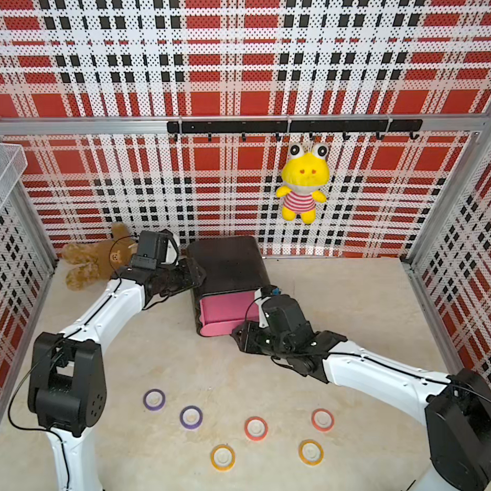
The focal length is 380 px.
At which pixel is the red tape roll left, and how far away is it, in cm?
(256, 428), 89.2 cm
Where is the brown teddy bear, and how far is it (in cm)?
(92, 263), 114.5 cm
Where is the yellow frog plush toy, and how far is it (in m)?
(305, 172), 0.934 m
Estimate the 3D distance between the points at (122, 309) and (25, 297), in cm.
66.9
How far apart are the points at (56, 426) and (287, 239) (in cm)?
92.2
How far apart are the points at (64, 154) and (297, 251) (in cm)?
75.3
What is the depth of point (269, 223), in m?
1.208
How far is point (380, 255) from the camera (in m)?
1.276
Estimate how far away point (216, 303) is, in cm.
92.8
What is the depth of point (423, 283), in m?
1.231
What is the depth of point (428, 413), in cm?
46.0
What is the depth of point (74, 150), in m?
0.982
